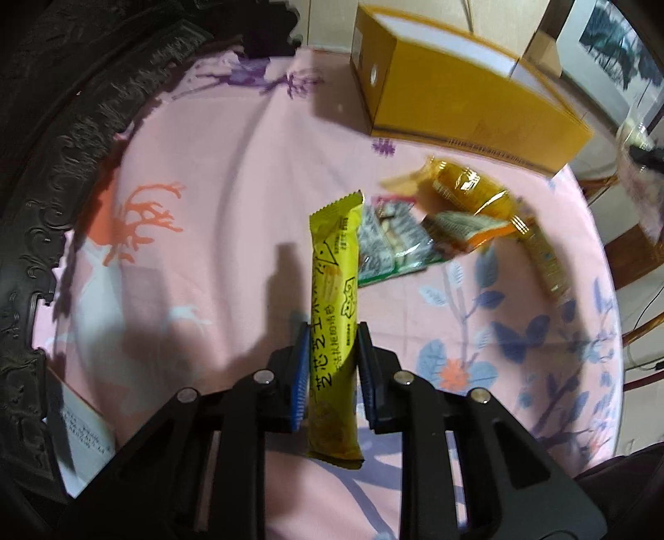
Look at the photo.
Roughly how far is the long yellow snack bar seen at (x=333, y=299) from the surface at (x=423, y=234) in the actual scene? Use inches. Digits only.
4.2
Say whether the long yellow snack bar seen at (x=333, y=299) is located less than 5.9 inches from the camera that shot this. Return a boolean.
true
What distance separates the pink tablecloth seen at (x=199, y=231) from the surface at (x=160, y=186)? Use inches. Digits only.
2.9
